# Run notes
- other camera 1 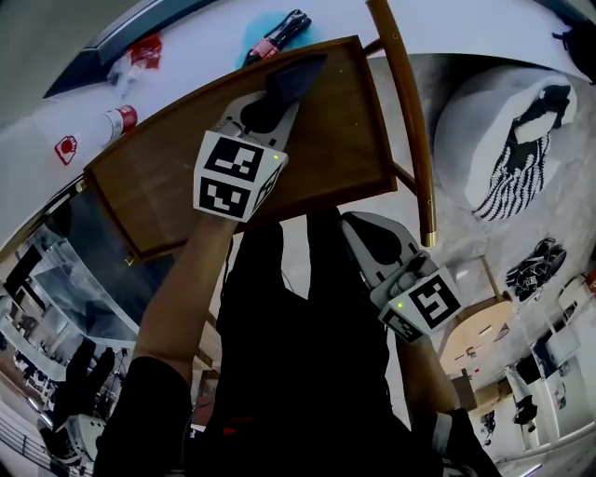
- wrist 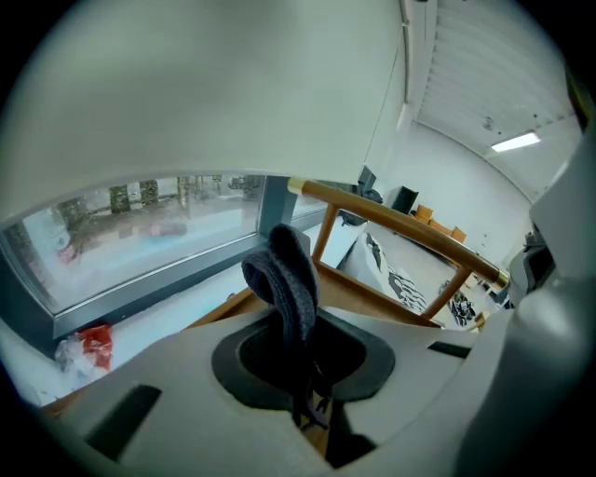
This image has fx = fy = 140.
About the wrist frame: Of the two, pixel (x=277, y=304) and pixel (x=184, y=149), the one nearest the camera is pixel (x=277, y=304).
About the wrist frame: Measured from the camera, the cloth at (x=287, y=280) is 7.7cm away.
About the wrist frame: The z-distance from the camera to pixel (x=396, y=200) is 280.7cm.
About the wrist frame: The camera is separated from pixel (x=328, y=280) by 23.1cm.
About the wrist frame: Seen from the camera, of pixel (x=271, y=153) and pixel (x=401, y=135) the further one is pixel (x=401, y=135).
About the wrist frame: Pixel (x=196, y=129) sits 16.3cm from the camera.
